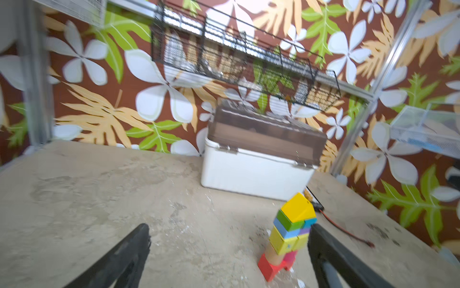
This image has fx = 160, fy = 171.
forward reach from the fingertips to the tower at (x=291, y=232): 10.3 cm.
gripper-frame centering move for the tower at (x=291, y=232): 9.9 cm to the right / 14.2 cm down.
